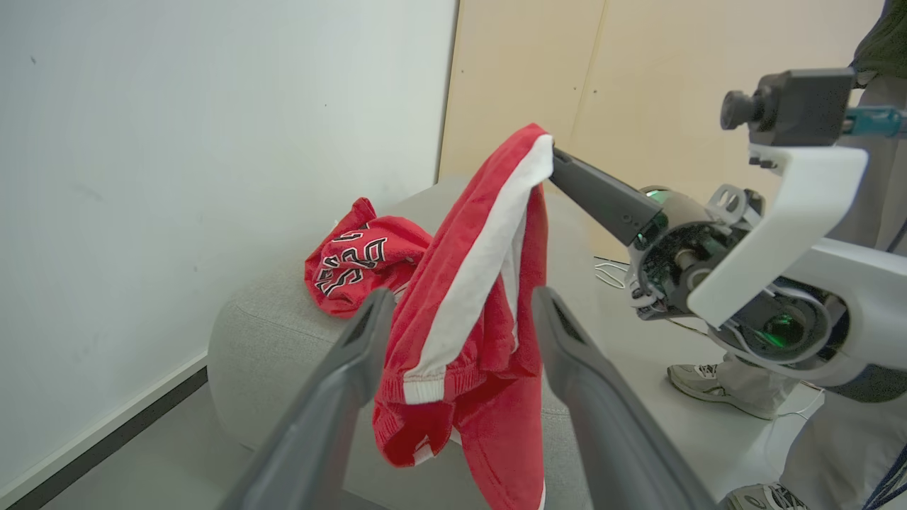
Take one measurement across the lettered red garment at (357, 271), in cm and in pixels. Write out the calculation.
Actual span ≈ 15.3 cm
Opposite edges: (325, 311), (402, 218)
Span in pixels = sqrt((402 - 325)^2 + (311 - 218)^2) = 121 px
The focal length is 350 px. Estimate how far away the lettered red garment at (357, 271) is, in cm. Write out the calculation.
Distance from the camera = focal length * actual span / span in pixels = 350 * 15.3 / 121 = 44.3 cm
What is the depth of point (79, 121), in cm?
41.9
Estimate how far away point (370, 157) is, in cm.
112.4
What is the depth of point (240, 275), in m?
0.750
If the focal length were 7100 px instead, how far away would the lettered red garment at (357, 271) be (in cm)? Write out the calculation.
Distance from the camera = focal length * actual span / span in pixels = 7100 * 15.3 / 121 = 897.8 cm
